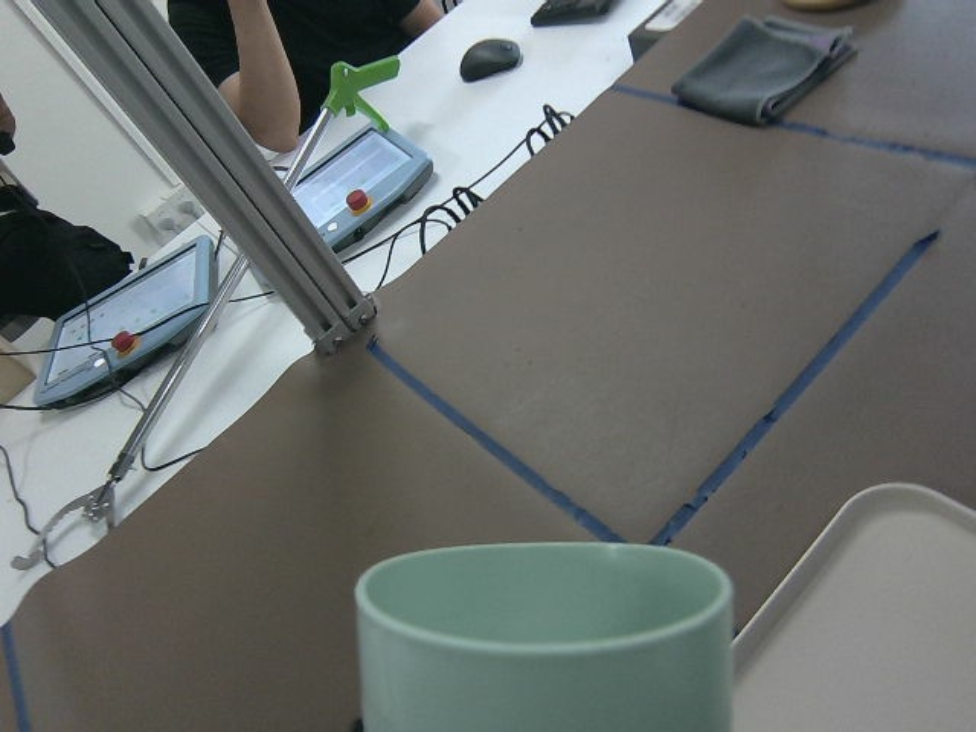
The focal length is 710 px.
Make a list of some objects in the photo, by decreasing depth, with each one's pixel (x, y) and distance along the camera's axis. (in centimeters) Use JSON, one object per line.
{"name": "black computer mouse", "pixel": [488, 57], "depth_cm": 116.4}
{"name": "green reacher grabber tool", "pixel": [348, 81], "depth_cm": 103.3}
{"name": "gray folded cloth", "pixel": [763, 67], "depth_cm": 69.5}
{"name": "aluminum profile post", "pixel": [128, 46], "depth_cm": 49.3}
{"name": "beige plastic tray", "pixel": [874, 629], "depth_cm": 36.6}

